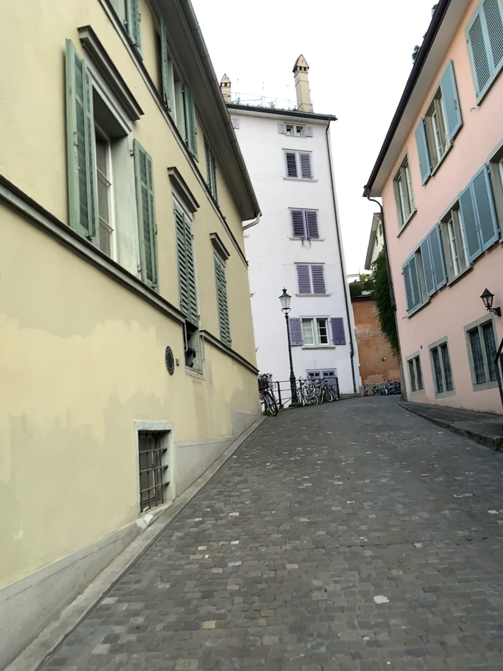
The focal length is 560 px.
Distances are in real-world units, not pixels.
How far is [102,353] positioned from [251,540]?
196cm

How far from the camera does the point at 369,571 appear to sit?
151 inches

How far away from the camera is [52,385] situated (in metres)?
3.67

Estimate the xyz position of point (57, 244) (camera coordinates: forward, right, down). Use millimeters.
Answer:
(4031, -1403, -646)

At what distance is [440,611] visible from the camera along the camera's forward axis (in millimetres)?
3238

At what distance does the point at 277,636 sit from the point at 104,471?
78.0 inches

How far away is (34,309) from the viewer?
3.56 meters

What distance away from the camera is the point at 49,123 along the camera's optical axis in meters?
4.16

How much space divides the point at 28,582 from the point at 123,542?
1420mm

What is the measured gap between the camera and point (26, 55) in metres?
3.96

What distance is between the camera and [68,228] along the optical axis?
13.9 feet

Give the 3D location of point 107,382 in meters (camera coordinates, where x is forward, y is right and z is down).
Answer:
(4.66, -1.21, 0.41)

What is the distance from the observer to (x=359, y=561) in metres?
4.02

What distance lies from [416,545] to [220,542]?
1.56 metres

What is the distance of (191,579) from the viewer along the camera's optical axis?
3.86 m

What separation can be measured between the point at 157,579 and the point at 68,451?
1089mm

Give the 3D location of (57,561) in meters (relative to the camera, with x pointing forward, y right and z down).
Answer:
(3.46, -1.21, 1.41)
